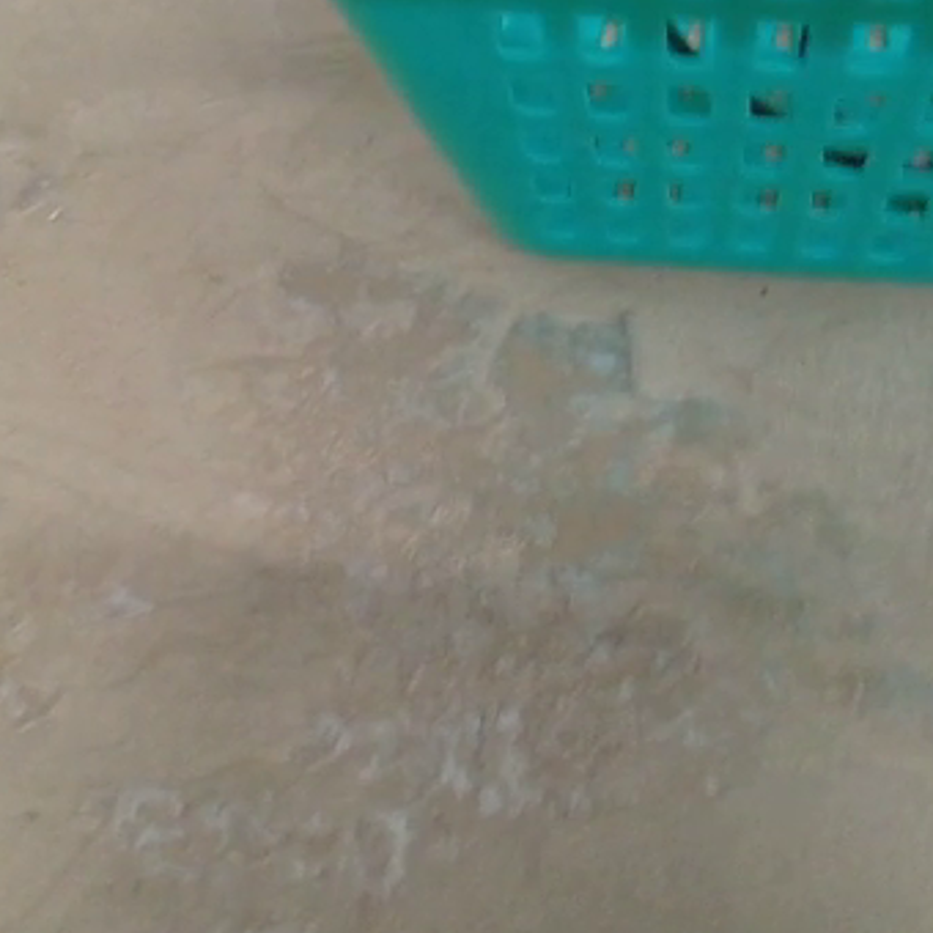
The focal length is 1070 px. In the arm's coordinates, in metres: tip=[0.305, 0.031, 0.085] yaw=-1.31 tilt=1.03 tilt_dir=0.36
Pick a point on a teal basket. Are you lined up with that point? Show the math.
Teal basket: at (857, 75)
Where the gripper would land if lowered vertically: (493, 922)
Error right in the image ≈ 0.054 m
Error up in the image ≈ 0.084 m
Image right, in the arm's axes = (cos(yaw), sin(yaw)) = (cos(-1.31), sin(-1.31)) = (0.258, -0.966)
Image up, in the arm's axes = (-sin(yaw), cos(yaw)) = (0.966, 0.258)
Move = error right * image right + error up * image up = 0.054 * (0.258, -0.966) + 0.084 * (0.966, 0.258) = (0.095, -0.030) m
Target = tip + move = (0.305, 0.031) + (0.095, -0.030) = (0.400, 0.001) m
Distance to move = sqrt(0.095^2 + (-0.030)^2) = 0.100 m
Lined up (within 0.02 m)? 0.100 >= 0.02, so no
